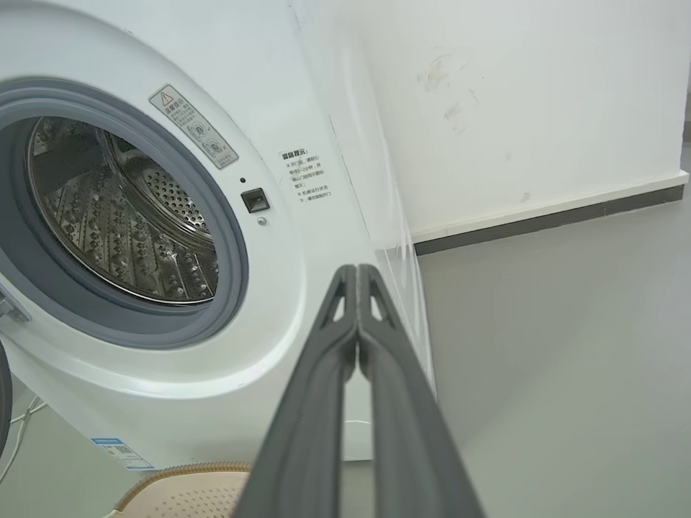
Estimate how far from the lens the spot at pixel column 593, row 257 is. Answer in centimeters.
80.8

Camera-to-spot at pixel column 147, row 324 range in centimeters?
51.3

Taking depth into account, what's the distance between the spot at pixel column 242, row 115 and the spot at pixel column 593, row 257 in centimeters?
84.5

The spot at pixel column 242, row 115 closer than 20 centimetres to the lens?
Nope.

